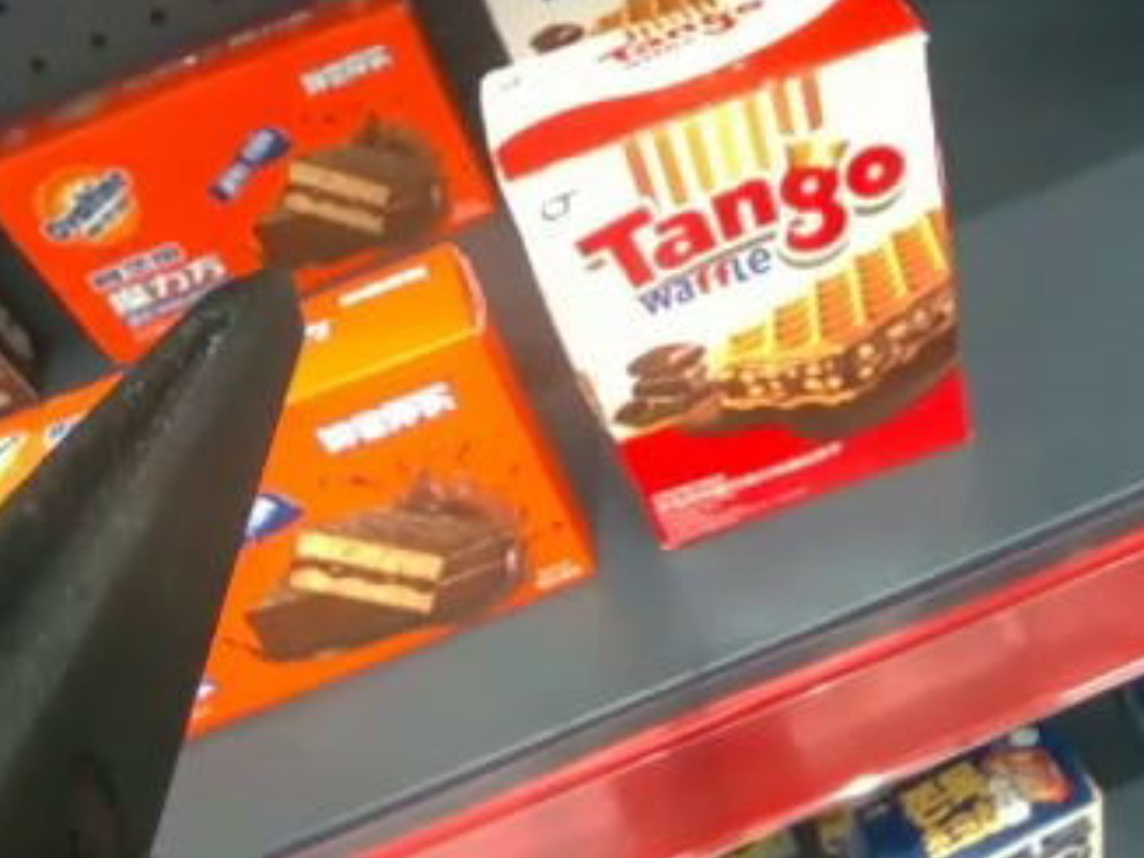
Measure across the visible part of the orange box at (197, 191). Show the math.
Physical size ≈ 17.5 cm
Edge pixels: (31, 259), (447, 92)
Size in pixels = √((447 − 31)² + (259 − 92)²) = 448 px
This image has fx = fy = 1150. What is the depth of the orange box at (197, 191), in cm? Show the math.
Distance = focal length × physical size / size in pixels = 1150 × 17.5 / 448 = 44.9 cm
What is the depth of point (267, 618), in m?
0.31
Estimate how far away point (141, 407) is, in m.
0.10
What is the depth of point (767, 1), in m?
0.27
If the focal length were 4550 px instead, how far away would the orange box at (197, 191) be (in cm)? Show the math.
Distance = focal length × physical size / size in pixels = 4550 × 17.5 / 448 = 177.7 cm
